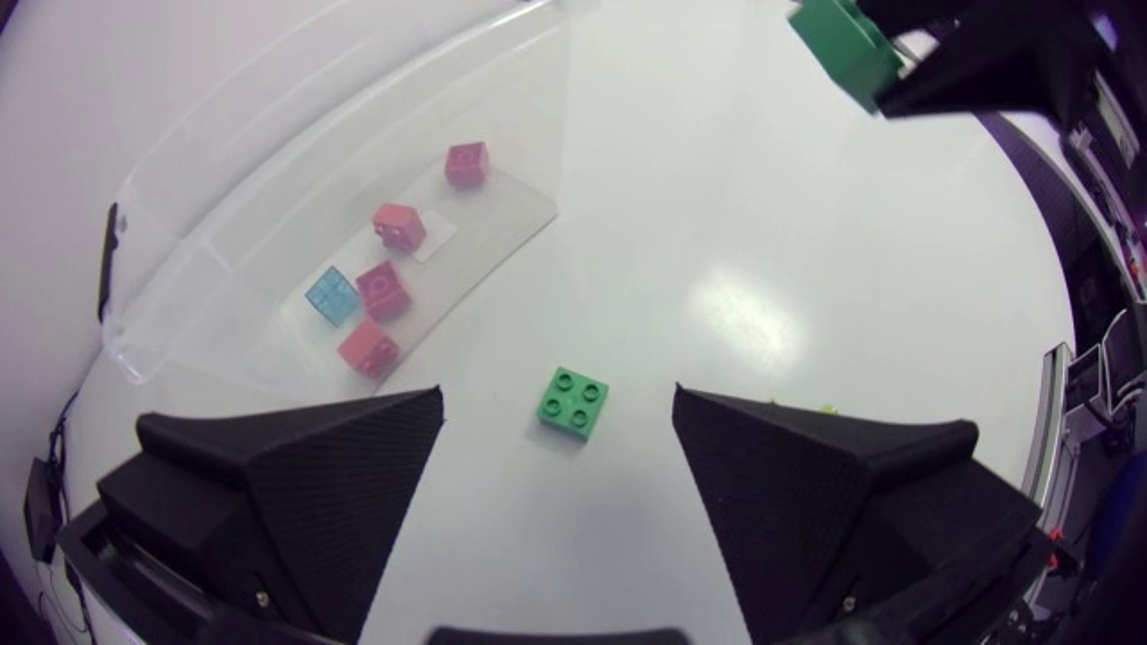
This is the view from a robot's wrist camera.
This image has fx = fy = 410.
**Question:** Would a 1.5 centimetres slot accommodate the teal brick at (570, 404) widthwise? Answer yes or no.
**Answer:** no

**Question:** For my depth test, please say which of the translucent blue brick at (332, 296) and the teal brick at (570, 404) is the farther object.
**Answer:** the teal brick

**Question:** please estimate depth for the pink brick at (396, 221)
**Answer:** around 17.7 centimetres

